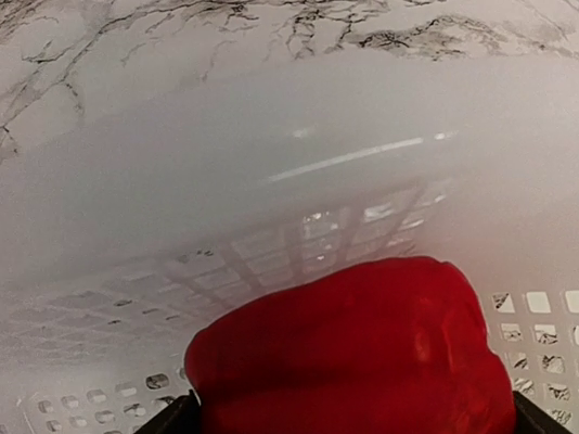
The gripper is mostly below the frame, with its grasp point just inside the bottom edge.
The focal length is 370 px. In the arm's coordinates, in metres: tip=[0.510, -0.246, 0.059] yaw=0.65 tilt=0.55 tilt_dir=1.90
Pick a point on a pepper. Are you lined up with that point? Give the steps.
Pepper: at (361, 373)
Spot straight below the gripper: (348, 419)
Gap right in the image ≈ -0.001 m
Gap up in the image ≈ 0.021 m
Image right, in the arm's axes = (cos(yaw), sin(yaw)) = (cos(0.65), sin(0.65)) = (0.796, 0.605)
Image up, in the arm's axes = (-sin(yaw), cos(yaw)) = (-0.605, 0.796)
Move = gap right · image right + gap up · image up = -0.001 · (0.796, 0.605) + 0.021 · (-0.605, 0.796) = (-0.014, 0.016) m
New position = tip + move = (0.510, -0.246) + (-0.014, 0.016) = (0.496, -0.230) m
Length of the move = √((-0.014)² + 0.016²) = 0.021 m
Lined up (within 0.02 m)? 0.021 ≥ 0.02, so no
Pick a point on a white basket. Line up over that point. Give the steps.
White basket: at (214, 196)
Spot straight below the gripper: (348, 419)
Gap right in the image ≈ -0.044 m
Gap up in the image ≈ 0.071 m
Image right, in the arm's axes = (cos(yaw), sin(yaw)) = (cos(0.65), sin(0.65)) = (0.796, 0.605)
Image up, in the arm's axes = (-sin(yaw), cos(yaw)) = (-0.605, 0.796)
Move = gap right · image right + gap up · image up = -0.044 · (0.796, 0.605) + 0.071 · (-0.605, 0.796) = (-0.078, 0.030) m
New position = tip + move = (0.510, -0.246) + (-0.078, 0.030) = (0.432, -0.216) m
Length of the move = √((-0.078)² + 0.030²) = 0.084 m
Lined up before moving (within 0.02 m)? 0.084 ≥ 0.02, so no
